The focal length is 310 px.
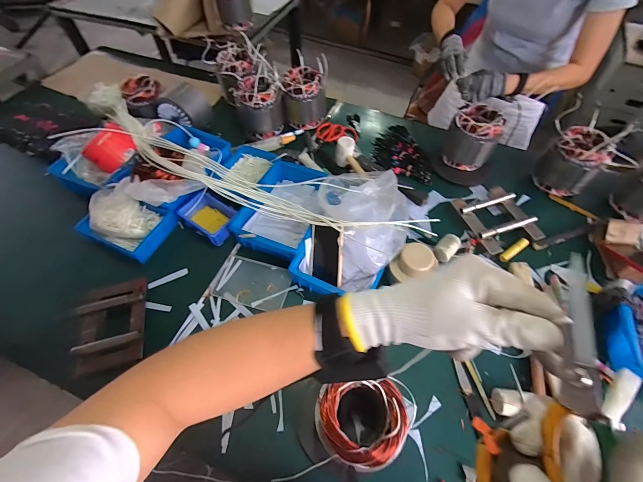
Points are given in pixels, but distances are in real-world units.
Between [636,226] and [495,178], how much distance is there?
1.212ft

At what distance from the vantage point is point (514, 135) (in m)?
1.142

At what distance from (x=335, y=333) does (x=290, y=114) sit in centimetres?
101.3

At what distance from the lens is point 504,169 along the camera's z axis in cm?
99.2

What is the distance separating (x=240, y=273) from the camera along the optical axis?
0.805m

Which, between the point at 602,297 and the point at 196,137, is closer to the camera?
the point at 602,297

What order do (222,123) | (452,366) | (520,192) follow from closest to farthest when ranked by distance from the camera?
(452,366) < (520,192) < (222,123)

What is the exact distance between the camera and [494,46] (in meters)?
1.030

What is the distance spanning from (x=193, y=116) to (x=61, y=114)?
21.74 inches

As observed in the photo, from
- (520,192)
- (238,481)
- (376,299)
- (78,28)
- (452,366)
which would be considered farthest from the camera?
(78,28)

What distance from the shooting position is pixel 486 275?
219 millimetres

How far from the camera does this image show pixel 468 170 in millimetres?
1025

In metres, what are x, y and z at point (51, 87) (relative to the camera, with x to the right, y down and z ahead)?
(-1.138, -0.647, 1.300)

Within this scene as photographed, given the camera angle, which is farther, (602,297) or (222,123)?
(222,123)

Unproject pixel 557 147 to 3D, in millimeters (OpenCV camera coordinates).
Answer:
(710, -281, 928)

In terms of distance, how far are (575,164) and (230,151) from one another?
1034 mm

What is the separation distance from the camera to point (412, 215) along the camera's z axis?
906 mm

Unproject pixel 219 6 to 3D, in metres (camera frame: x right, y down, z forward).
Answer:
(-0.464, -1.066, 1.399)

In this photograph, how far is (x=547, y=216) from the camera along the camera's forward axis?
0.924 metres

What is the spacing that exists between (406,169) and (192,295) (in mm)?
748

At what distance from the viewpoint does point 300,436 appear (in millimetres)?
611

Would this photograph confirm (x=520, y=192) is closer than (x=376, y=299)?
No
